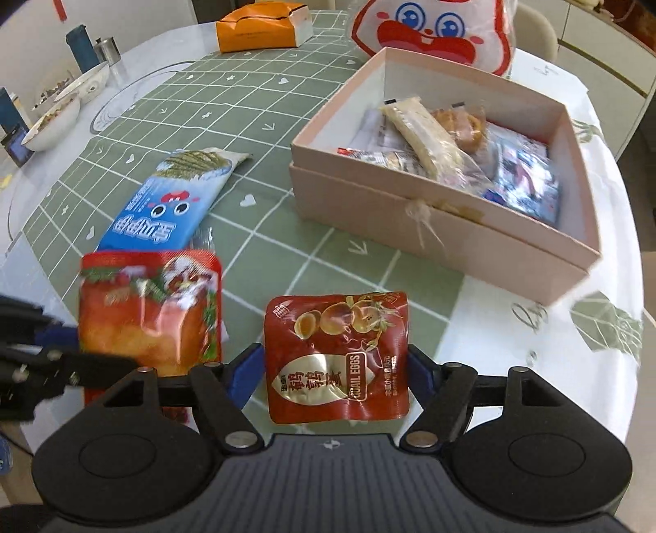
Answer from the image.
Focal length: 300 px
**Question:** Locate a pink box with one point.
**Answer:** [410, 213]

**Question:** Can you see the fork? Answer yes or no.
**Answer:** no

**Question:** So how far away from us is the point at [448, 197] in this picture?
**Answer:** 152 millimeters

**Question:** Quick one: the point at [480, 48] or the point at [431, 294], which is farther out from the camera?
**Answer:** the point at [480, 48]

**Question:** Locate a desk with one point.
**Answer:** [261, 254]

